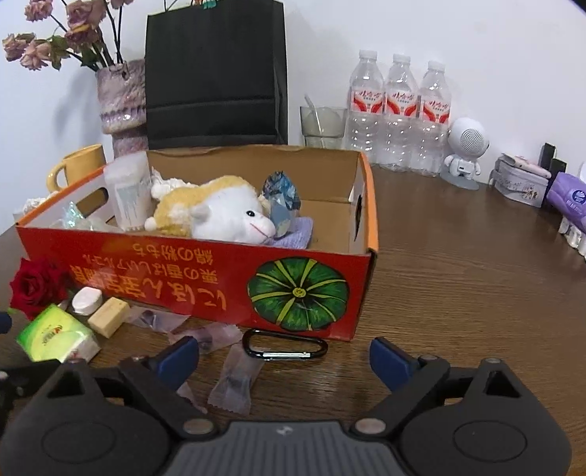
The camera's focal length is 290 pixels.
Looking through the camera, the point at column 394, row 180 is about 47.8 centimeters away.
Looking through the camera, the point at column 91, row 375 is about 6.4 centimeters away.
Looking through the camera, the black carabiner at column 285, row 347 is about 18.1 centimeters away.
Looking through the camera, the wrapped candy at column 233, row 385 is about 15.5 centimeters away.
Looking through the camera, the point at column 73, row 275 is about 20.7 centimeters away.
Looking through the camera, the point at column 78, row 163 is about 44.5 centimeters away.
